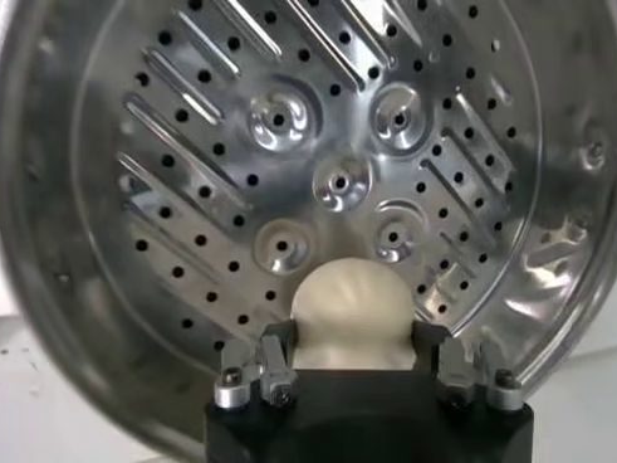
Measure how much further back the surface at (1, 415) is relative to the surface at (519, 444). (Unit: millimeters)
about 258 mm
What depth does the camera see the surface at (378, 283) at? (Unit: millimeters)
about 228 mm
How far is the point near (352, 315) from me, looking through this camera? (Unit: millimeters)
about 224 mm
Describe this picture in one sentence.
A black gripper with metal joints is in front of a round, shiny metal surface full of small holes and raised ridges, with a smooth cream-coloured rounded object between its jaws.
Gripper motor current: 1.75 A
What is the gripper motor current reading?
1.75 A
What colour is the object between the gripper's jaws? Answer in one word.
Cream
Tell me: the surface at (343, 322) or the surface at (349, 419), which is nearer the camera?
the surface at (349, 419)
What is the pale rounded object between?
The gripper's jaws
